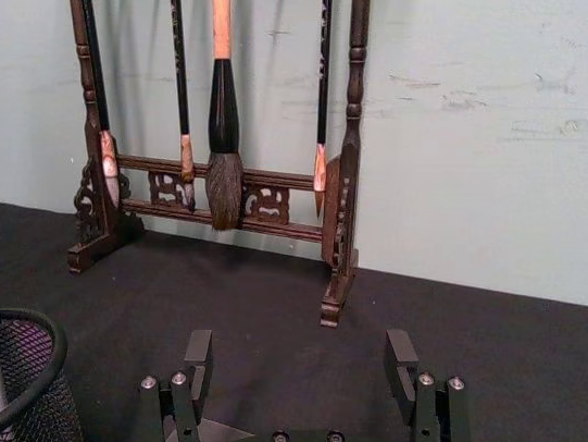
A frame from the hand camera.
<question>How far away from the viewer does pixel (x=397, y=106) sit in centimetres?</question>
<answer>36</answer>
<question>depth from camera for pixel (x=574, y=140)
In centimetres, please.</question>
<answer>33</answer>
<question>So how far away from us is pixel (x=282, y=11) in this picture in centimetres?</question>
<answer>36</answer>
<question>I want to know how far pixel (x=397, y=106) is from pixel (x=480, y=179). In centimetres, please.</question>
<answer>9</answer>
<question>Please give distance of pixel (x=282, y=11) from pixel (x=108, y=158). In centimetres, please.</question>
<answer>20</answer>
